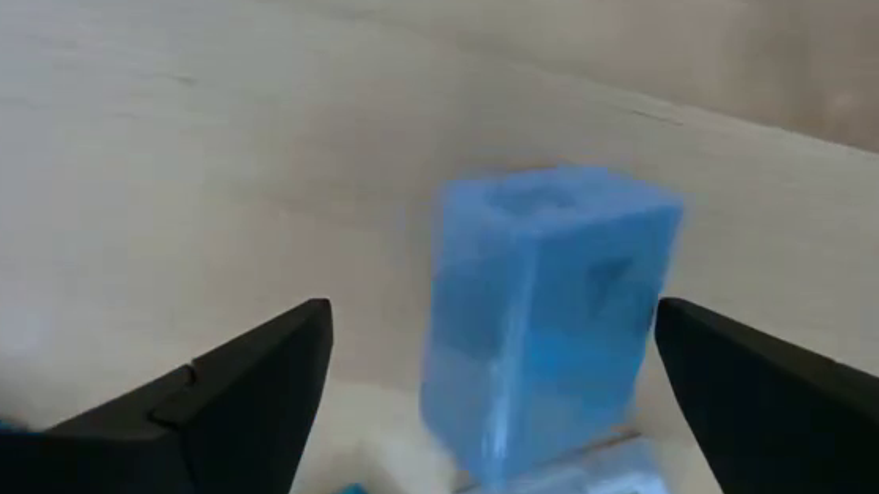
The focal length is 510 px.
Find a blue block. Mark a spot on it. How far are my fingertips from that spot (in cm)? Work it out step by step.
Where the fingertips would meet: pixel (503, 320), depth: about 10.9 cm
Blue block: pixel (553, 235), depth: about 8.8 cm
Forward = object depth - fingertip depth = 8.8 - 10.9 = -2.1 cm
Right of the fingertips: about 0.7 cm
Down from the fingertips: about -1.8 cm
Total distance = sqrt(forward^2 + right^2 + down^2) = sqrt((-2.1)^2 + 0.7^2 + (-1.8)^2) = 2.9 cm
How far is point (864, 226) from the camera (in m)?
0.13
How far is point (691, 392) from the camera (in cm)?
9.4
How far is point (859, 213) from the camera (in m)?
0.12
